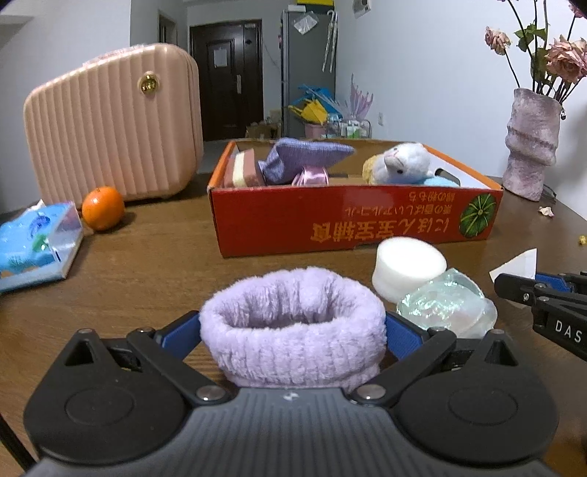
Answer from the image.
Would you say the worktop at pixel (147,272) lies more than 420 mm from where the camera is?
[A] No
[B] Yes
A
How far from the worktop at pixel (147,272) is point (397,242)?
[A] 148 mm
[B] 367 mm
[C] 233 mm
C
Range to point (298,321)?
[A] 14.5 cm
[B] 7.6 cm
A
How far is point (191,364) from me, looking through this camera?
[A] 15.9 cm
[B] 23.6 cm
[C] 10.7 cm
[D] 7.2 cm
A
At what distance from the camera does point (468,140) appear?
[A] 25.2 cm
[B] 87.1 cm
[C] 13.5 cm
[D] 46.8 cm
B
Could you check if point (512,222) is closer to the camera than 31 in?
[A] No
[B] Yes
B
